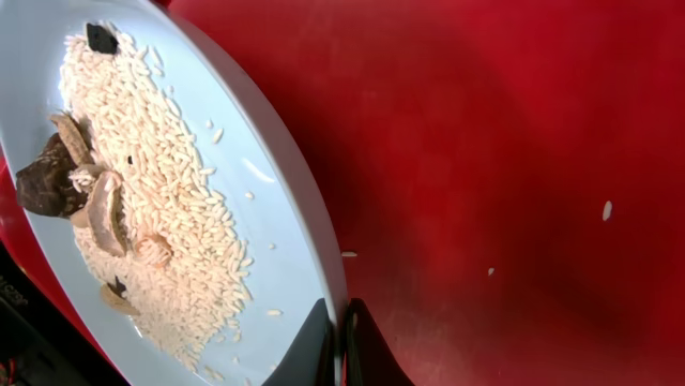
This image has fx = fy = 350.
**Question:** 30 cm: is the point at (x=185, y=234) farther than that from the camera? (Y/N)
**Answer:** N

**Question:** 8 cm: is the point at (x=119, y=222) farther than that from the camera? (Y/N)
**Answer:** Y

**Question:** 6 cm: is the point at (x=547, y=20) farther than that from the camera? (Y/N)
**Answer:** Y

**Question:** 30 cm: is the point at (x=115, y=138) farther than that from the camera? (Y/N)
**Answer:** N

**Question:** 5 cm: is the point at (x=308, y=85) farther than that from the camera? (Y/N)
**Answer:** Y

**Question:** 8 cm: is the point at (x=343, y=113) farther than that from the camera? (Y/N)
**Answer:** Y

